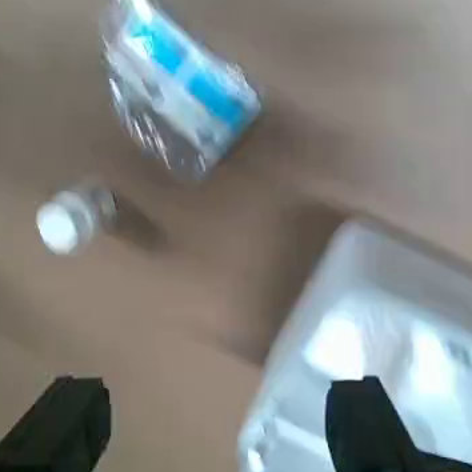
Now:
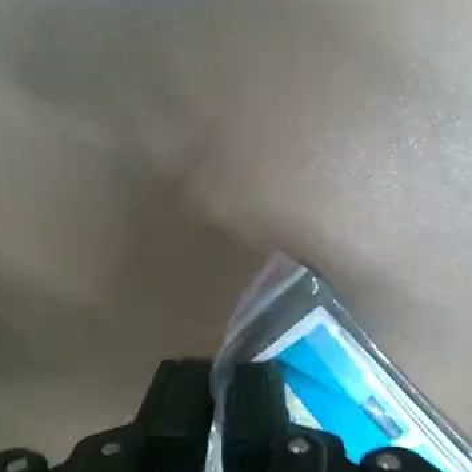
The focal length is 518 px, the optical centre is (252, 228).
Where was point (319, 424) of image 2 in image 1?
[152, 64]
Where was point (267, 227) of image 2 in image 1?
out of view
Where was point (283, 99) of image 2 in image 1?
out of view
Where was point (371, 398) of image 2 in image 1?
[172, 43]
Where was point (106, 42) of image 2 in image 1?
out of view
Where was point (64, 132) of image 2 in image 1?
out of view
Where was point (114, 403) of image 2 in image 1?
[66, 82]
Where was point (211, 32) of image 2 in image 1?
out of view
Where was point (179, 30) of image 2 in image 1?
out of view
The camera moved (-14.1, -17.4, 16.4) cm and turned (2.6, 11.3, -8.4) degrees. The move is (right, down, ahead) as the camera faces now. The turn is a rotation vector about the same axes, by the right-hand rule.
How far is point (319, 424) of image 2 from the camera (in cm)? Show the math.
Match in image 1: (152, 64)
Lens distortion: small
With the camera's turn undone = (152, 64) rotated by (-2.6, -11.3, 8.4) degrees = (68, 60)
Disparity in y = 60 - 424 = -364 px
Pixels from centre = 60 - 228 = -168 px
Depth = (focal length * move down - pixels from centre * move ahead) / disparity = (518 * (-17.4) - (-168) * 16.4) / (-364) = (-9013.2 - (-2755.2)) / (-364) = -6258 / (-364) = 17.2 cm
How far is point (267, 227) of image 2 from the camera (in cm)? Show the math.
Match in image 1: out of view, so can't triangulate
Depth ≈ 15.8 cm
